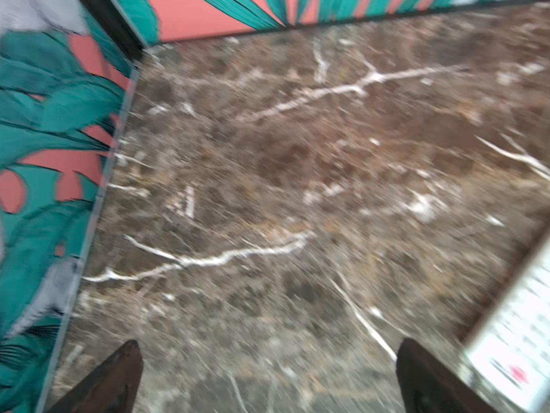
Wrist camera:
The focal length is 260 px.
(1) Looking at this photo, what's the depth of point 435,349? Use cm.
Solution: 24.2 cm
(2) depth from camera for point 449,71
Use cm.
Solution: 31.5 cm
(3) What is the Euclidean distance between point 449,71 and point 476,146? Use cm.
Solution: 9.5 cm
(4) Find the distance between point 179,314 and the camera. Use cm.
Solution: 29.0 cm
(5) Does point 336,40 appear deeper in the image than point 486,196? Return a boolean.
Solution: true
(6) What distance separates point 486,196 from point 72,190? Use cm.
Solution: 51.8 cm
